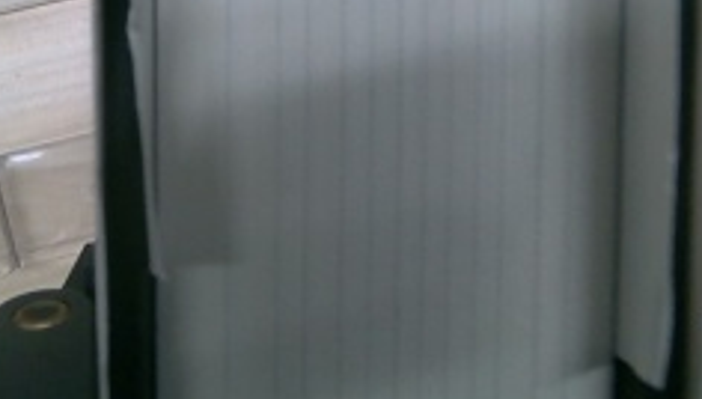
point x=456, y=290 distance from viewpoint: 64 millimeters
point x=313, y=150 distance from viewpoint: 60 millimeters
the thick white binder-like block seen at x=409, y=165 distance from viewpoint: 62 millimeters
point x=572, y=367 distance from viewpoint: 68 millimeters
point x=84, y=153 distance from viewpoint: 245 millimeters
